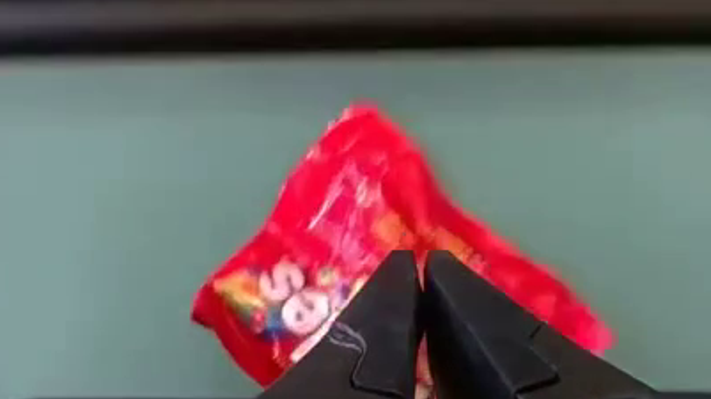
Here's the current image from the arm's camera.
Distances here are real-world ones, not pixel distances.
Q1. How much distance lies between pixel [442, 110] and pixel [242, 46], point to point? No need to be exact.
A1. about 58 mm

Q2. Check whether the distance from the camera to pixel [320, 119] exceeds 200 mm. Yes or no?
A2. no

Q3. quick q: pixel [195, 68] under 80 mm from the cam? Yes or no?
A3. no

